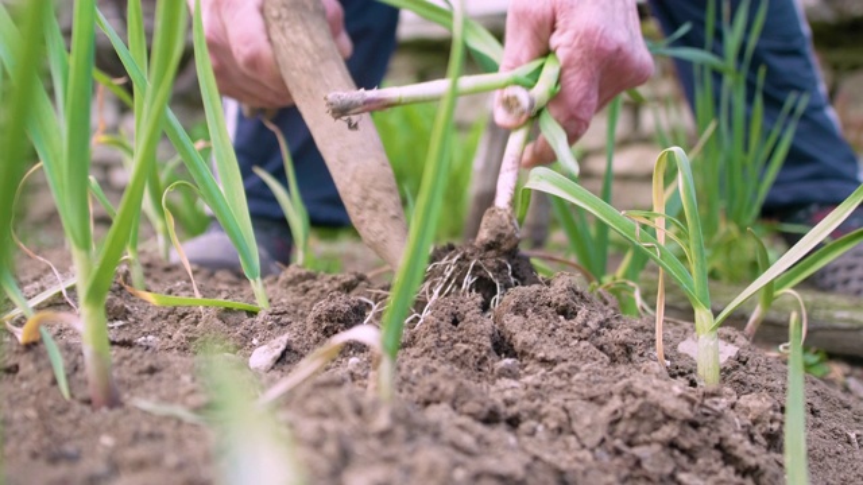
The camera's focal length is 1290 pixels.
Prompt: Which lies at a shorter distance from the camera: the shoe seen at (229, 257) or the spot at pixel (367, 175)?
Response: The spot at pixel (367, 175).

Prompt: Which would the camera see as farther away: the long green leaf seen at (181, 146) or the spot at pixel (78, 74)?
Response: The long green leaf seen at (181, 146).

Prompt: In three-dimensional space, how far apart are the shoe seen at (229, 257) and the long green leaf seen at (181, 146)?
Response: 39.9 centimetres.

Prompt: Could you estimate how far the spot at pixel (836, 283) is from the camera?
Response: 129.7 centimetres.

